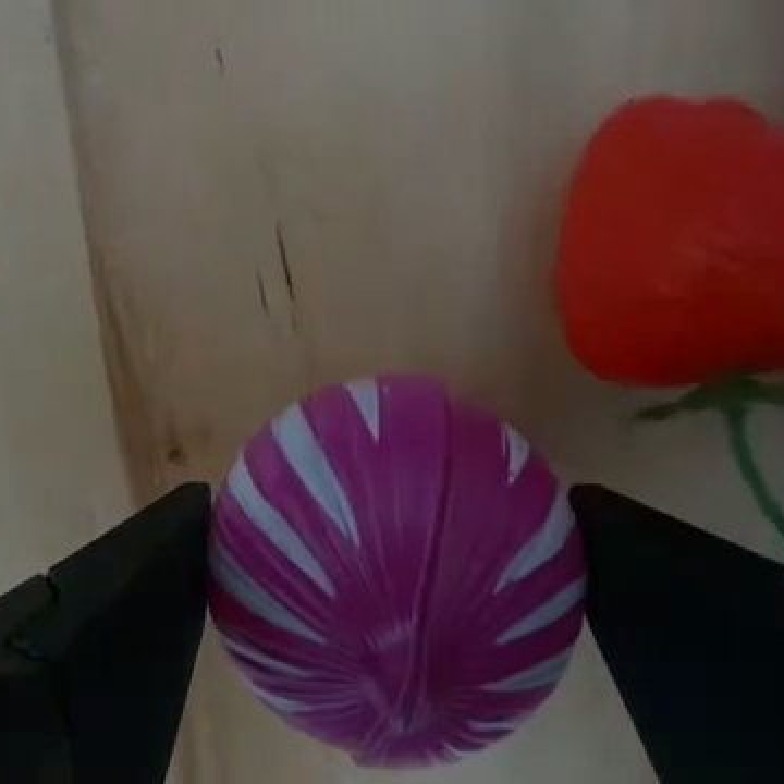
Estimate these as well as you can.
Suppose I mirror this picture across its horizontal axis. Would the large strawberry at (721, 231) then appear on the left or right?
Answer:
right
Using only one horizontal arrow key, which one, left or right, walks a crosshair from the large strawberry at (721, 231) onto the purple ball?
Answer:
left
